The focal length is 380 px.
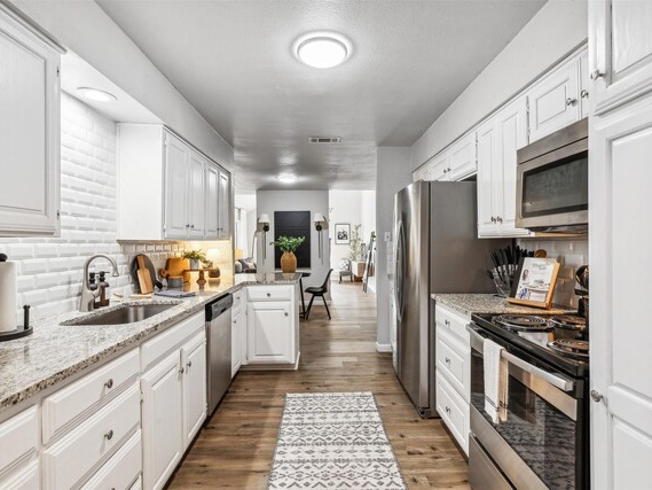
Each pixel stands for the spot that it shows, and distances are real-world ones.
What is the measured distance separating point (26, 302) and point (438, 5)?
2425 mm

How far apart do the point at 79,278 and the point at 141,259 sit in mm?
698

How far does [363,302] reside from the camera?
8.07m

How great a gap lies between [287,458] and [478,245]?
1.93 metres

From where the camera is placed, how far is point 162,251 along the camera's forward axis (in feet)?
11.1

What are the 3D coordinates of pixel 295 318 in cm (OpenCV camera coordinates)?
(-31, 75, 388)

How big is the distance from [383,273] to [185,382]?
269 cm

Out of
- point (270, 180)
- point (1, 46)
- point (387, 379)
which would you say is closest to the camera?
point (1, 46)

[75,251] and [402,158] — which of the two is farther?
[402,158]

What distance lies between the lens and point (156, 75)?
2.46 meters

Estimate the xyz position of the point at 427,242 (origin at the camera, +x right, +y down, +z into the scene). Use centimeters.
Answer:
(75, -2, 276)

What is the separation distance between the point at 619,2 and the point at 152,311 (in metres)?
2.59

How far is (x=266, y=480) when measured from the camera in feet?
6.76

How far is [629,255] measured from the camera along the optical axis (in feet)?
3.27

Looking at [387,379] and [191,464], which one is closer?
[191,464]

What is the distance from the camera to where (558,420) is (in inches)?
50.5

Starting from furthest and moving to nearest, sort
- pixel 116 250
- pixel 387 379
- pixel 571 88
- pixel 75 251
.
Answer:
pixel 387 379
pixel 116 250
pixel 75 251
pixel 571 88

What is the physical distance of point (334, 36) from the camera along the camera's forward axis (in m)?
2.10

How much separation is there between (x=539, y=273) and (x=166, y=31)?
2.47 m

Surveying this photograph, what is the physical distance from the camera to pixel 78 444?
1229mm

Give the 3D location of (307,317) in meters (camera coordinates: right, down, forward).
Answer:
(-0.31, 1.23, 6.49)

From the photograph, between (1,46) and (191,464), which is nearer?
(1,46)

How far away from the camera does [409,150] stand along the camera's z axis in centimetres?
450
